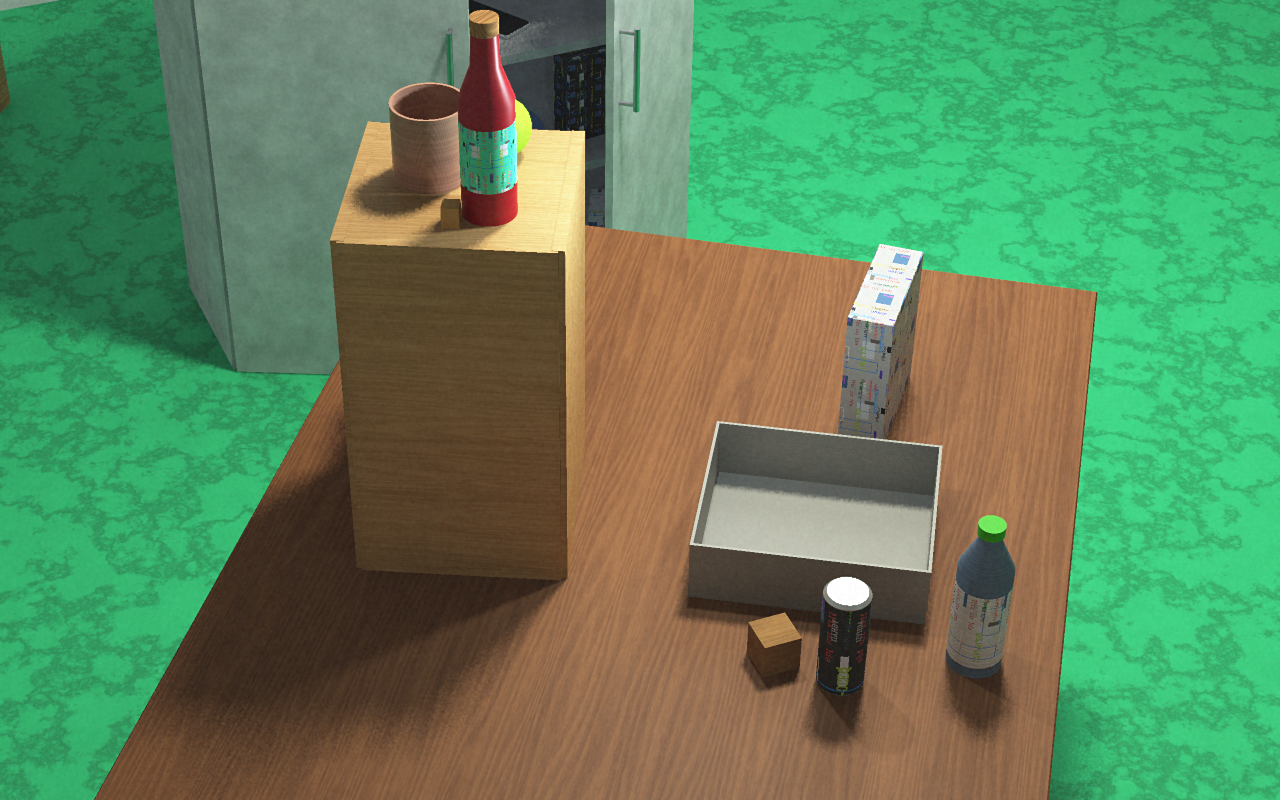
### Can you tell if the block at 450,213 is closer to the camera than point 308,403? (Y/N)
Y

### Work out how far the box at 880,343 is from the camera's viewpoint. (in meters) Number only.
2.70

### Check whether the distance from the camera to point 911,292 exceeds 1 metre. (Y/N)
Y

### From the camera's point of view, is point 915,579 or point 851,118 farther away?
point 851,118

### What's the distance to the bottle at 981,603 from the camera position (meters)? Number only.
2.41

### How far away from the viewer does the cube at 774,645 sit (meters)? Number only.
2.45

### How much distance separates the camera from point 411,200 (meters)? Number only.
2.40

